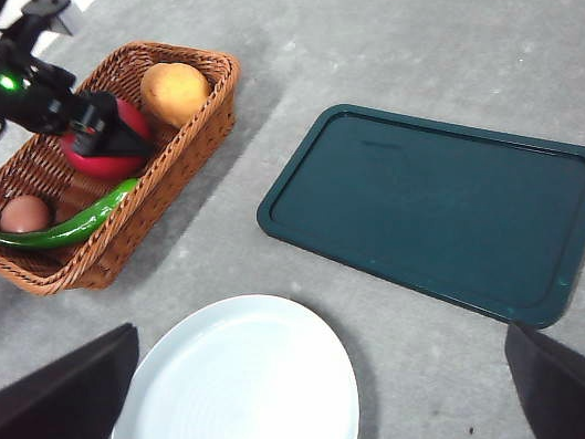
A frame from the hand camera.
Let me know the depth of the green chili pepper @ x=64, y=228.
approx. 48.6 centimeters
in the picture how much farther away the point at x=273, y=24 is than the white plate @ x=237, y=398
approx. 26.8 centimeters
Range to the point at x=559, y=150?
approx. 39.4 centimeters
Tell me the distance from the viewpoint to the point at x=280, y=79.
approx. 57.5 centimeters
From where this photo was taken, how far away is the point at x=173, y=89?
approx. 50.9 centimeters
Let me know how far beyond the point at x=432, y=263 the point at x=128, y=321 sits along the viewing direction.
approx. 7.0 centimeters
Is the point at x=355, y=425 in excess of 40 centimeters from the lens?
no
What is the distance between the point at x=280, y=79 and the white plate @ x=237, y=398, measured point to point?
approx. 35.8 centimeters
